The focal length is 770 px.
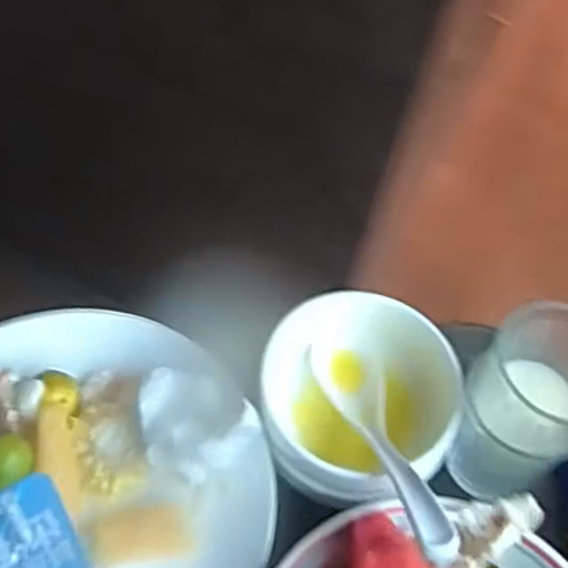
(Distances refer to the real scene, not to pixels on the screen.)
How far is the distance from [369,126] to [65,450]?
634 mm

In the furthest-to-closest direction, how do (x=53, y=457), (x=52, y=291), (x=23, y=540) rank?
(x=52, y=291) → (x=53, y=457) → (x=23, y=540)

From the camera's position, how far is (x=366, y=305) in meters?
0.476

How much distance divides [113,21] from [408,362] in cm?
52.9

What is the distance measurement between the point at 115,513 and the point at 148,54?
569 millimetres

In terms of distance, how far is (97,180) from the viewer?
0.865 m

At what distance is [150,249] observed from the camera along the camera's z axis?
913mm

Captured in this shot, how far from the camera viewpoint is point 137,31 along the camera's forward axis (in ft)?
2.705

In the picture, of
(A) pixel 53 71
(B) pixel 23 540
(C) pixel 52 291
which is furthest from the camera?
(C) pixel 52 291

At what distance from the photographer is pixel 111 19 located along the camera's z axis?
0.807 m

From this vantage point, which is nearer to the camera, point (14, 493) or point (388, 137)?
point (14, 493)

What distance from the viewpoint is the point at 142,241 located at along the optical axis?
908mm

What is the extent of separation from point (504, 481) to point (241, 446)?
16.2 centimetres

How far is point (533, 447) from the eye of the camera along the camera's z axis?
1.344ft

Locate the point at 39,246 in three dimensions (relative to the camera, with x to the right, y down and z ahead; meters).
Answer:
(-0.270, -0.041, 0.858)

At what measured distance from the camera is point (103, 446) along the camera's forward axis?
0.428 meters

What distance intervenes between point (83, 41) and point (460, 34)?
688mm

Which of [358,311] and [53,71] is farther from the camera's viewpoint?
[53,71]

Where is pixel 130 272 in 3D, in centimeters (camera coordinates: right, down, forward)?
(-18.1, -1.4, 91.4)

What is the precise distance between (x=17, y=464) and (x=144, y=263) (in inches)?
20.53

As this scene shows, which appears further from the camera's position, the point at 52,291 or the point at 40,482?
the point at 52,291

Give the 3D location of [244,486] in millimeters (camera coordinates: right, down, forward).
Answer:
(-22, 112, 432)

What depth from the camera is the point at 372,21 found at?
85.8 centimetres
